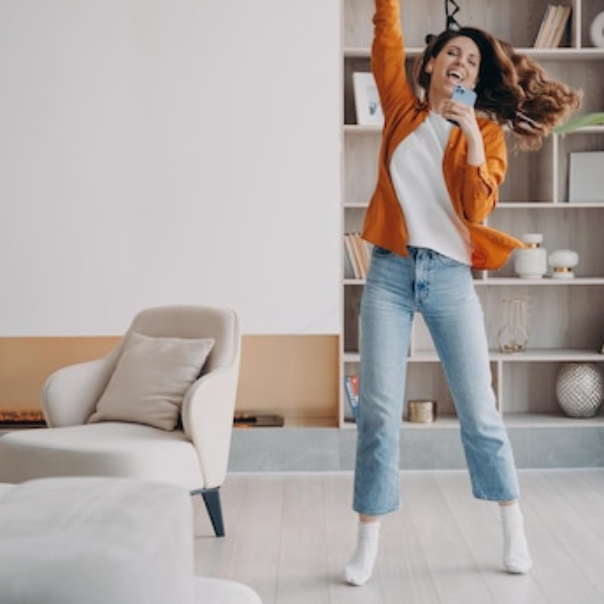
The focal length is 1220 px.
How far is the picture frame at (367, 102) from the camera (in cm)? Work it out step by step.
Endpoints: (364, 71), (370, 126)
Real size ≈ 24.2 cm
Apparent size = √((370 - 364)² + (126 - 71)²) = 55 px
Depth = focal length × real size / apparent size = 1220 × 24.2 / 55 = 536.8 cm
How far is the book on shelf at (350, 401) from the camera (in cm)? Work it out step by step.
Endpoints: (351, 375), (353, 421)
Real size ≈ 19.8 cm
Apparent size = √((353 - 351)² + (421 - 375)²) = 46 px
Depth = focal length × real size / apparent size = 1220 × 19.8 / 46 = 525.1 cm
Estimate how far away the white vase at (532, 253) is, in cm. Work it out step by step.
Endpoints: (530, 233), (530, 279)
Real size ≈ 20.3 cm
Apparent size = 279 - 233 = 46 px
Depth = focal length × real size / apparent size = 1220 × 20.3 / 46 = 538.4 cm
